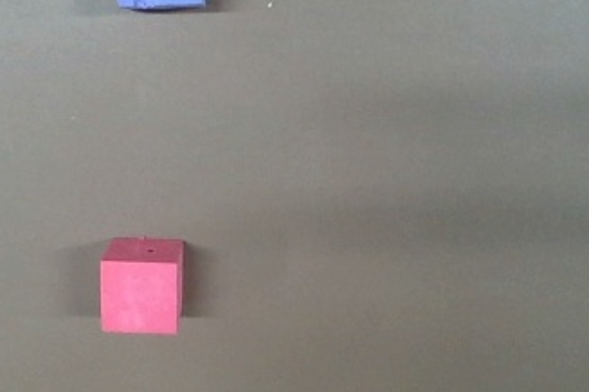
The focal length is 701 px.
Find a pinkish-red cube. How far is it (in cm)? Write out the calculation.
Position in the image: (139, 285)
Opposite edges: (143, 238), (143, 333)
Size in the image = 333 - 238 = 95 px
Physical size: about 7.9 cm
Distance from the camera = focal length * physical size / size in the image = 701 * 7.9 / 95 = 58.3 cm
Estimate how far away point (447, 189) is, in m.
0.58
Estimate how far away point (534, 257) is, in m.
0.59
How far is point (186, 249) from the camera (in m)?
0.60
